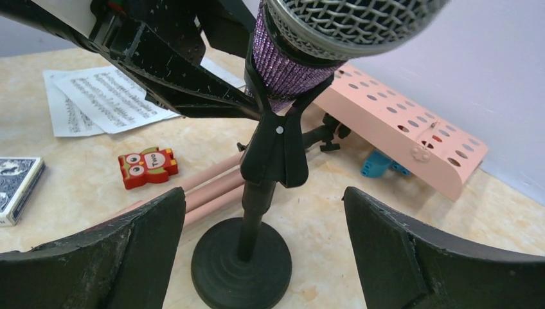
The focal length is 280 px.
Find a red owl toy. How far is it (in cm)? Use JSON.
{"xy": [148, 167], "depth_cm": 36.7}
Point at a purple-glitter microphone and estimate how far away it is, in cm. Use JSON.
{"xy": [294, 59], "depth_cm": 10.1}
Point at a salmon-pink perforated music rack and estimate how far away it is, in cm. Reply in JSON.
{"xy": [425, 131], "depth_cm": 46.0}
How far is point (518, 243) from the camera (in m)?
0.398
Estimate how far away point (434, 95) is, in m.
0.559
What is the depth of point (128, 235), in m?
0.088
